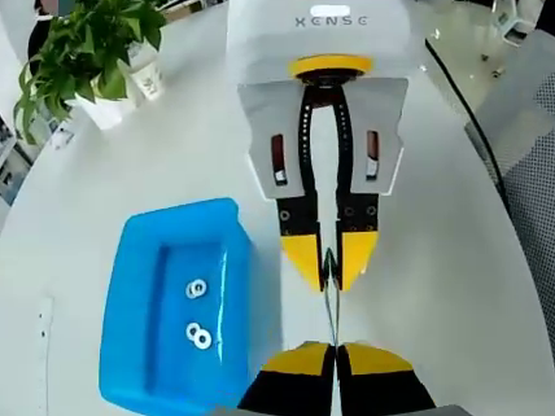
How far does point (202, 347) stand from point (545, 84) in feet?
1.351

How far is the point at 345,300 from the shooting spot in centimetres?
19.7

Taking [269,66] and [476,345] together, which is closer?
[269,66]

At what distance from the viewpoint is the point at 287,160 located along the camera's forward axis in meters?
0.141

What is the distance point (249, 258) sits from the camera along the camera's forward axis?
0.238 metres

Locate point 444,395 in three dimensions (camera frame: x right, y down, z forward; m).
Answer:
(0.110, 0.134, 0.132)

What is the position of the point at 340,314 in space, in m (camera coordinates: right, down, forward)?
(0.045, 0.081, 0.192)

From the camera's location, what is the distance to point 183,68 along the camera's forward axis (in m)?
0.596

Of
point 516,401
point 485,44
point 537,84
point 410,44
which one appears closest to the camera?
point 410,44

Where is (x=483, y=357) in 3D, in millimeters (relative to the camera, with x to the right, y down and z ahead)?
(145, 112, 136)

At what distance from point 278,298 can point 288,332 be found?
0.030m

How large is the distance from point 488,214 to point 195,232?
27.4cm

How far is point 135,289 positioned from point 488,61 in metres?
2.624

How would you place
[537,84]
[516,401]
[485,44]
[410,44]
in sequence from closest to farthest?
[410,44]
[516,401]
[537,84]
[485,44]

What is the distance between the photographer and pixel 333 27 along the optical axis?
6.0 cm

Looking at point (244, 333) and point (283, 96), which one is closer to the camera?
point (283, 96)

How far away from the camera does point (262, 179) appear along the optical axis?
14.7cm

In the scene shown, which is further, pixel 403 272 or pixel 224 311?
pixel 403 272

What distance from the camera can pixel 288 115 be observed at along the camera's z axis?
0.133m

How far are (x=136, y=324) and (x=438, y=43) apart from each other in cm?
280.2

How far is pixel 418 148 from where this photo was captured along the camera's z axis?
0.866ft

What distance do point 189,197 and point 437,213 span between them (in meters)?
0.263

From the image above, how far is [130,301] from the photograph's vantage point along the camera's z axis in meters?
0.216
